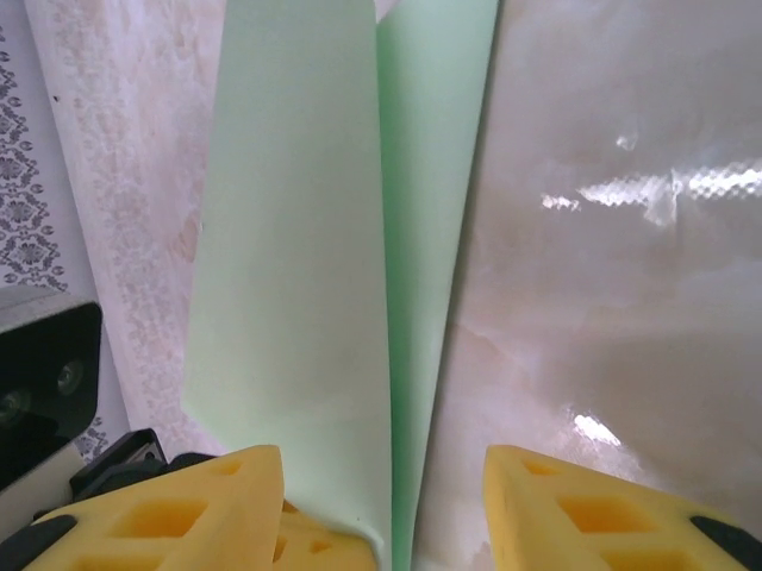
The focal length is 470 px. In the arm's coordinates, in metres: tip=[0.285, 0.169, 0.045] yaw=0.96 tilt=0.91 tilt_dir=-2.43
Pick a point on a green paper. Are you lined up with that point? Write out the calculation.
Green paper: pixel (435, 42)
Where the gripper would land if lowered vertically: (499, 409)
Offset right in the picture ~ -0.021 m
Offset up in the picture ~ 0.086 m
Picture right, in the arm's axes = (cos(yaw), sin(yaw)) = (cos(0.96), sin(0.96)) = (0.574, 0.819)
Picture up, in the arm's axes = (-sin(yaw), cos(yaw)) = (-0.819, 0.574)
Move = offset right * picture right + offset up * picture up = -0.021 * (0.574, 0.819) + 0.086 * (-0.819, 0.574) = (-0.082, 0.032) m
Target = tip + move = (0.285, 0.169) + (-0.082, 0.032) = (0.203, 0.201) m
Distance to move = sqrt((-0.082)**2 + 0.032**2) = 0.088 m
Lined up (within 0.02 m)? 0.088 >= 0.02, so no
